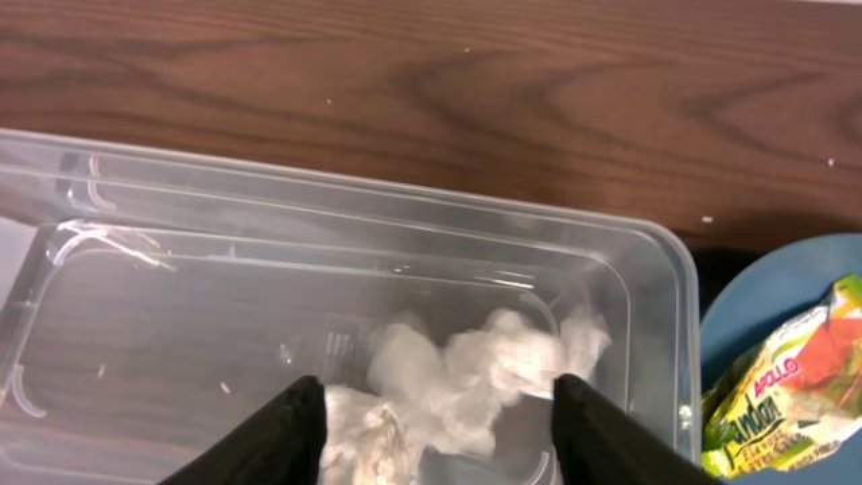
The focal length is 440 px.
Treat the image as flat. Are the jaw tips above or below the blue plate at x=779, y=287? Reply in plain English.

The jaw tips appear below the blue plate at x=779, y=287 in the image.

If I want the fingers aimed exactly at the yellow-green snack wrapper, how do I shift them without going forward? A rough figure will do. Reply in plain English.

In the wrist camera view, aligning the jaws with the yellow-green snack wrapper takes a move of 17 cm right and 9 cm down.

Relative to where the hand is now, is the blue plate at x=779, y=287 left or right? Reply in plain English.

Relative to my fingers, the blue plate is on my right.

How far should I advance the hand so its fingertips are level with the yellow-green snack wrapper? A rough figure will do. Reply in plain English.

Depth-wise, along the approach, the yellow-green snack wrapper lies in front of the fingers by 9 cm.

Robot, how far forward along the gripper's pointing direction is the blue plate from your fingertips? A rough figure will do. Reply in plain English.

The fingertips would draw even with the blue plate after a forward move of 12 cm.

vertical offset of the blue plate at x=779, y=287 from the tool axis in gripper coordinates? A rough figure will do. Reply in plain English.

The up/down move of the end effector in its own frame that lines it up with the blue plate at x=779, y=287 is 5 cm down.

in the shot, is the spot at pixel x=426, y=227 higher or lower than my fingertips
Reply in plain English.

The spot at pixel x=426, y=227 is higher in the shot.

